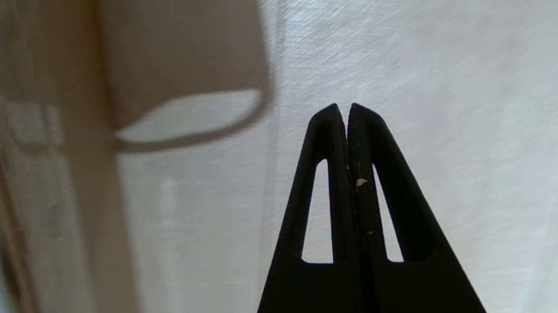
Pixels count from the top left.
Q: Are the camera and the surface at (221, 15) more than 10 cm apart? Return a boolean.
A: True
Q: Say which is nearer to the lens: the surface at (137, 41) or the surface at (223, 180).
A: The surface at (137, 41) is the nearer one.
Q: What's the straight distance from the surface at (223, 180) over to the surface at (271, 81)?
A: Straight line: 6.2 cm.
Q: What's the z-distance of the surface at (223, 29) from the camera?
A: 22.2 cm or so.
Q: Estimate depth: the surface at (259, 97).
A: Its depth is about 23.9 cm.
Q: Please tell me the depth of the surface at (271, 81) as seen from the camera.
A: Its depth is about 23.7 cm.
Q: Distance of the surface at (229, 63) from camera < 50 cm? Return a boolean.
A: True
Q: Give me the direct distance from the surface at (137, 41) to the surface at (259, 97).
A: Close to 6.4 cm.
